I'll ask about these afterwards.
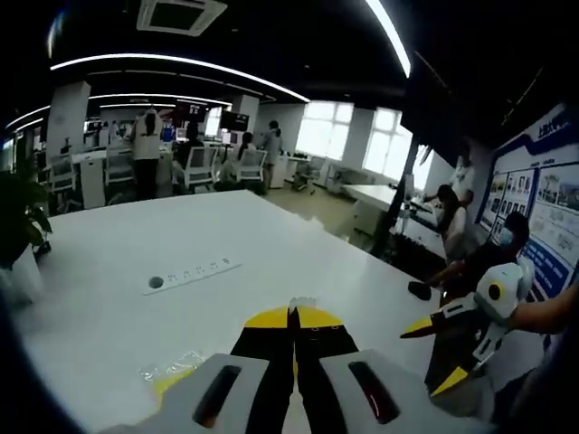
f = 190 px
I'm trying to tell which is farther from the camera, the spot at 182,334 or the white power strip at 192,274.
The white power strip at 192,274.

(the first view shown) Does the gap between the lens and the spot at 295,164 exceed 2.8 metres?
Yes.

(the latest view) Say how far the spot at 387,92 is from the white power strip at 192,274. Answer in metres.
Approximately 4.40 metres.

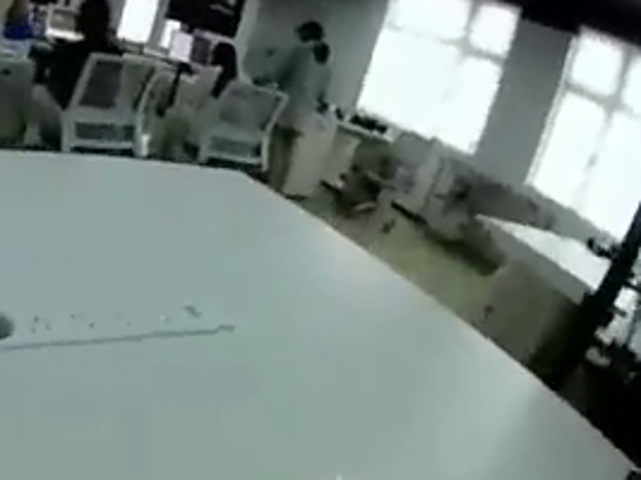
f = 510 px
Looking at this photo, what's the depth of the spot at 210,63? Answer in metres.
Approximately 3.28 metres.

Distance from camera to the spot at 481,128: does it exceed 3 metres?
Yes.

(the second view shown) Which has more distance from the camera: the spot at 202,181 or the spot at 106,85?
The spot at 106,85.

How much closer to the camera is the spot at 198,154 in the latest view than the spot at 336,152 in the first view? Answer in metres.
1.89 metres.

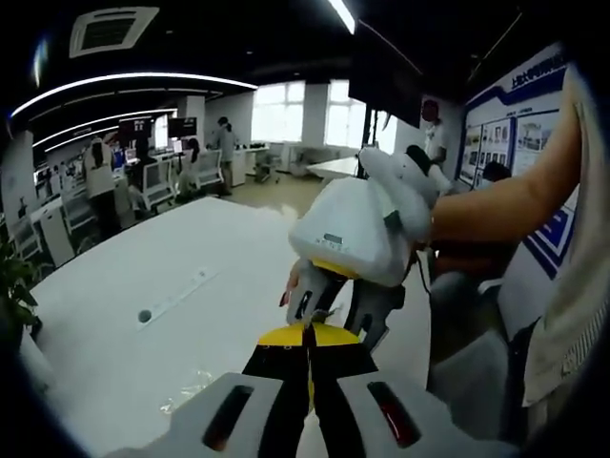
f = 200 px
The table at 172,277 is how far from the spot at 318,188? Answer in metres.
Approximately 4.00 metres.

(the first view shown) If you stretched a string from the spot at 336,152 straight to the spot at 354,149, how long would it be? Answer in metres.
Approximately 0.53 metres.

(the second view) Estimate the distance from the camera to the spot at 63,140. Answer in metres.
Approximately 2.28 metres.

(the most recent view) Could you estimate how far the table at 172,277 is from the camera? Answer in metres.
Approximately 0.47 metres.

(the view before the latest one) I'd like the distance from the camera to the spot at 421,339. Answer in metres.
Approximately 0.69 metres.

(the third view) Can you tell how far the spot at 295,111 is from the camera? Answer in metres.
Approximately 4.56 metres.

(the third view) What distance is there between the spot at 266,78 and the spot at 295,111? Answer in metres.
Approximately 1.34 metres.

